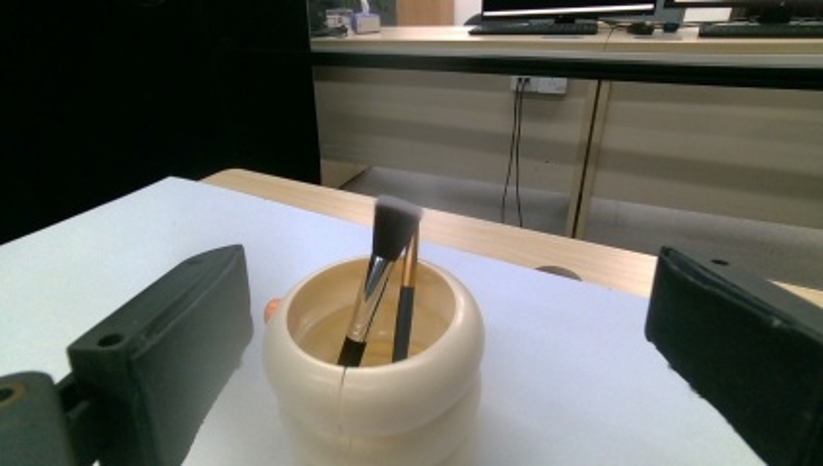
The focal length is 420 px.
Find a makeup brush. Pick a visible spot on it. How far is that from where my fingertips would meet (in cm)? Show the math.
Where the fingertips would meet: at (444, 256), depth ≈ 11.2 cm
Makeup brush: at (398, 214), depth ≈ 20.8 cm
Ahead = object depth − fingertip depth = 20.8 − 11.2 = 9.6 cm
Right of the fingertips ≈ -1.5 cm
Down from the fingertips ≈ -1.5 cm
Total distance = √(ahead² + right² + down²) = √(9.6² + (-1.5)² + (-1.5)²) = 9.8 cm
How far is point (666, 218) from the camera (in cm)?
142.4
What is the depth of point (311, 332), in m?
0.220
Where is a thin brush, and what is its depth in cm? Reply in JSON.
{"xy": [410, 263], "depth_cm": 22.1}
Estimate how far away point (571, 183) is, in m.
1.472
